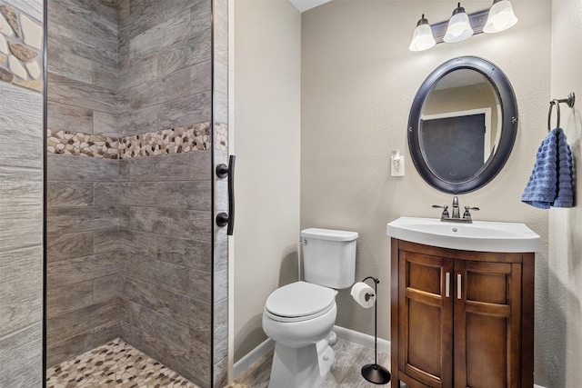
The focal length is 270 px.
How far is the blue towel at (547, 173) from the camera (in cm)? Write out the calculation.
Edges: (555, 128), (555, 207)
Real span ≈ 34.0 cm
Span in pixels = 207 − 128 = 79 px
Depth = focal length × real span ÷ span in pixels = 270 × 34.0 ÷ 79 = 116.2 cm
